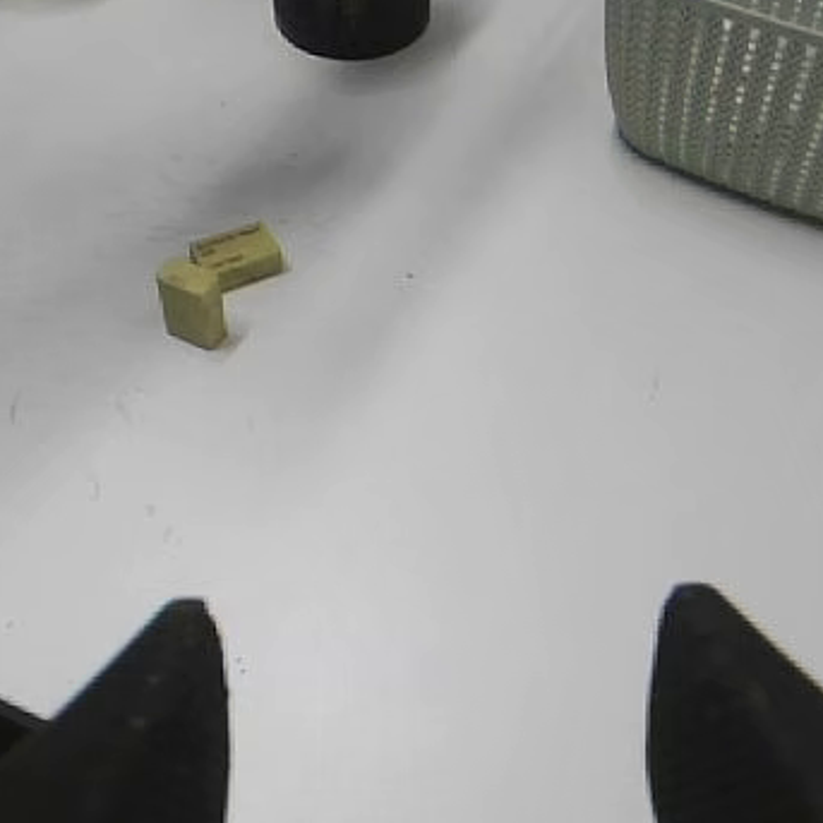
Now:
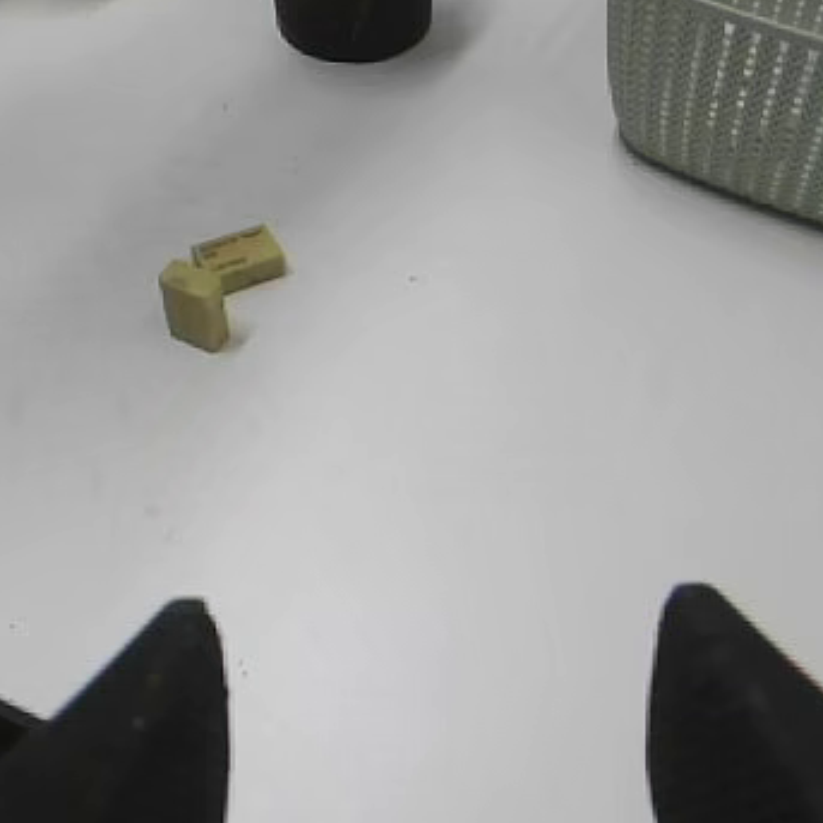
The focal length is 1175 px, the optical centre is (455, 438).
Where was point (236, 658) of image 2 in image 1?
[234, 657]
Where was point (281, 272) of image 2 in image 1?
[279, 269]
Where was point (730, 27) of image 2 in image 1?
[728, 23]
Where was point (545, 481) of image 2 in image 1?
[544, 478]
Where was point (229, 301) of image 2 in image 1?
[226, 298]
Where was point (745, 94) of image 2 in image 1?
[743, 90]
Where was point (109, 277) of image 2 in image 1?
[106, 274]
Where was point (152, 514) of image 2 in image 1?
[150, 512]
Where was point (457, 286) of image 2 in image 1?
[455, 283]
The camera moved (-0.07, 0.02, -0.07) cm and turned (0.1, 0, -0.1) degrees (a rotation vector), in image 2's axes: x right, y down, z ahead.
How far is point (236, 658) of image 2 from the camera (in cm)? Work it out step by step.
Same point in image 1: (234, 657)
Lens distortion: small
With the camera's turn undone = (234, 657) rotated by (-0.1, 0, 0.1) degrees = (234, 659)
Disparity in x = 234 − 236 = -2 px, too small to triangulate
Depth by eye ≈ 37.2 cm
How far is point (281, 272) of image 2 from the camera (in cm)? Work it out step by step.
Same point in image 1: (279, 269)
Lens distortion: small
With the camera's turn undone = (279, 269) rotated by (-0.1, 0, 0.1) degrees = (279, 271)
Disparity in x = 279 − 281 = -2 px, too small to triangulate
Depth by eye ≈ 47.6 cm
